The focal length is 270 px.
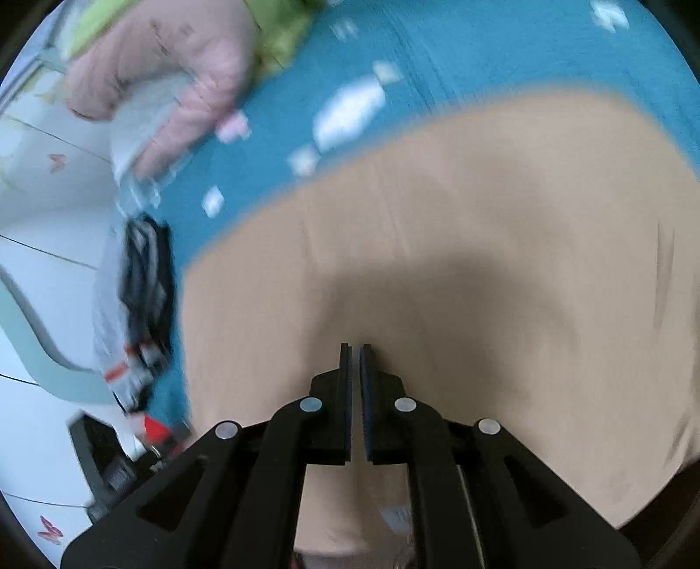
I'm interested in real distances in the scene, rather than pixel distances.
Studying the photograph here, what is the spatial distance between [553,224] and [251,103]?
61.3cm

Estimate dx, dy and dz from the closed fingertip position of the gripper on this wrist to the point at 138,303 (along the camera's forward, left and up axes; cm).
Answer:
(23.9, 37.2, 1.1)

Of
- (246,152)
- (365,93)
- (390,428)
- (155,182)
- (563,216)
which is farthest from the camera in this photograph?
(155,182)

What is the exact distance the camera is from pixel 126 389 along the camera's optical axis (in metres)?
0.340

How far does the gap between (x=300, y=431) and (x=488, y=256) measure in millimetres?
124

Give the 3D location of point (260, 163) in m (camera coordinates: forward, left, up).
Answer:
(0.387, 0.143, 0.204)

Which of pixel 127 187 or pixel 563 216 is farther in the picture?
pixel 127 187

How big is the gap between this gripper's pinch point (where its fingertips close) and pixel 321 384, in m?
0.036

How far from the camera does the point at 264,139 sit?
397mm

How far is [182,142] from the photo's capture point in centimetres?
50.2

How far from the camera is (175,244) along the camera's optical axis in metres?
0.493

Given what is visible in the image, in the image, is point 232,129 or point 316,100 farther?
point 232,129

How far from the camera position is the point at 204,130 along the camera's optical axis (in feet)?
1.617

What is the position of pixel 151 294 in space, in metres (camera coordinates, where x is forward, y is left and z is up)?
(0.402, 0.365, -0.009)

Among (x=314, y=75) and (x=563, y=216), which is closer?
(x=563, y=216)

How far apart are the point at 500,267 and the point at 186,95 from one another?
0.690 metres

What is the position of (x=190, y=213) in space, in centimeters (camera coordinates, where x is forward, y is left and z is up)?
(48.0, 33.1, 15.9)

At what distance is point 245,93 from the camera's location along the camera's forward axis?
463mm

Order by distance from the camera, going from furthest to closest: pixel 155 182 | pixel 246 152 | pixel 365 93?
pixel 155 182 → pixel 246 152 → pixel 365 93

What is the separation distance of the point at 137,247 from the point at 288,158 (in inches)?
14.01

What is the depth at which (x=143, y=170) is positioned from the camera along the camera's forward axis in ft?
1.775

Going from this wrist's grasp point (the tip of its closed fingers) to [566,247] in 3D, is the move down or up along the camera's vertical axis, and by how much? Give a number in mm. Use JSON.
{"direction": "up", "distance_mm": 59}

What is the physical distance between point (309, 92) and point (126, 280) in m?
0.466

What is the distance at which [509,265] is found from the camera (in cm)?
12.5

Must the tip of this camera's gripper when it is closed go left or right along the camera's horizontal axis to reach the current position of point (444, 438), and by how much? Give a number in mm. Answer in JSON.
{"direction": "right", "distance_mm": 24}

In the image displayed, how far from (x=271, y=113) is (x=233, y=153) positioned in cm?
10.8

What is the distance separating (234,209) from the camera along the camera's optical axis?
393 mm
